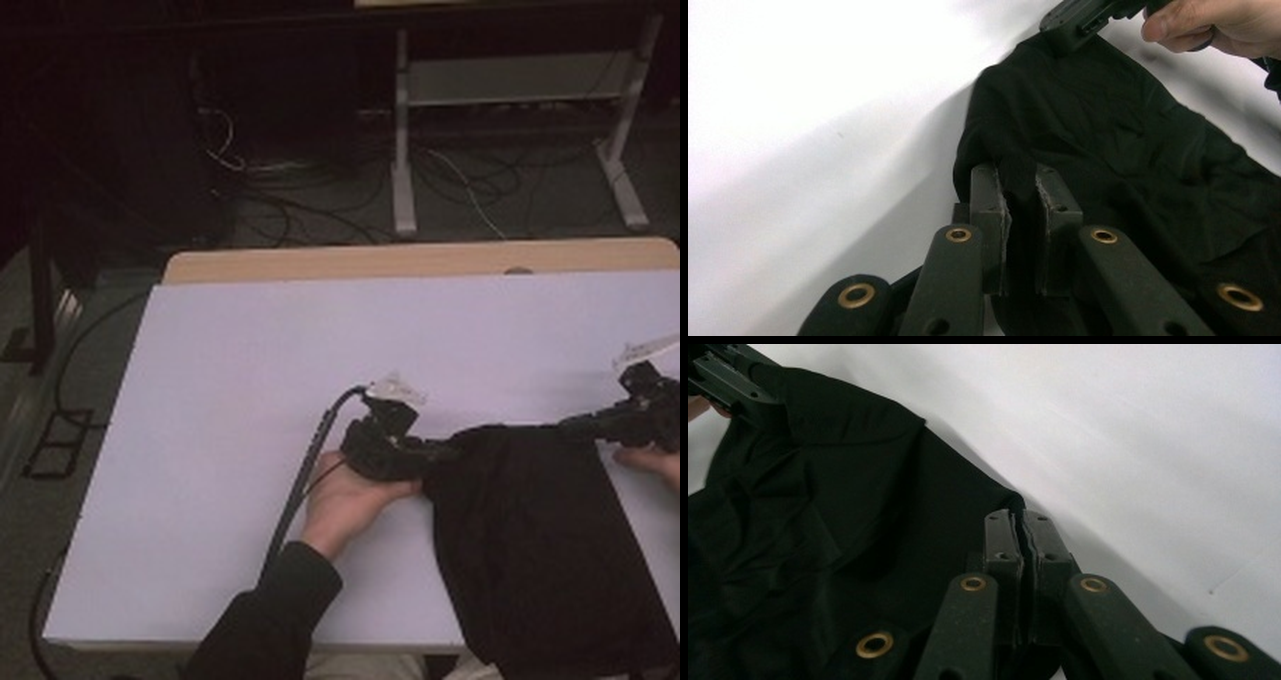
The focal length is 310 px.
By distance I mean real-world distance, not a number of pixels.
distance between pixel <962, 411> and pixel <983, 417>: 1.5cm.
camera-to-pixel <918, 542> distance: 13.6cm.
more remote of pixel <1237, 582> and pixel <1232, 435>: Pixel <1232, 435>.
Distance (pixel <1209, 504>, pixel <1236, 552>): 1.8cm.
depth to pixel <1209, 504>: 10.2cm.
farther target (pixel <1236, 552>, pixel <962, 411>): Pixel <962, 411>.
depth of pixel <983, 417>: 15.8cm.
